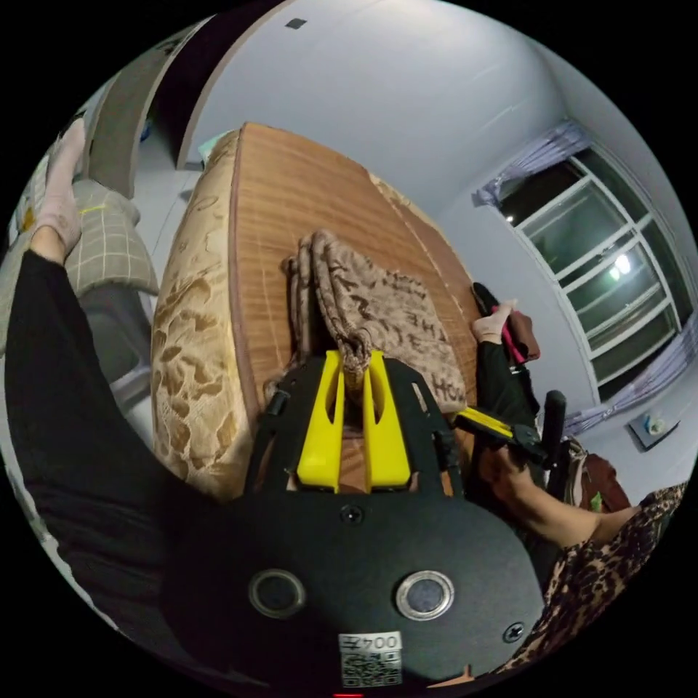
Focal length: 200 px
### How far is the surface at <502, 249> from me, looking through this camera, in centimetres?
Measured from the camera, the surface at <502, 249> is 209.8 centimetres away.

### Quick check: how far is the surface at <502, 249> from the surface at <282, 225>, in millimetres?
The direct distance between the surface at <502, 249> and the surface at <282, 225> works out to 2991 millimetres.

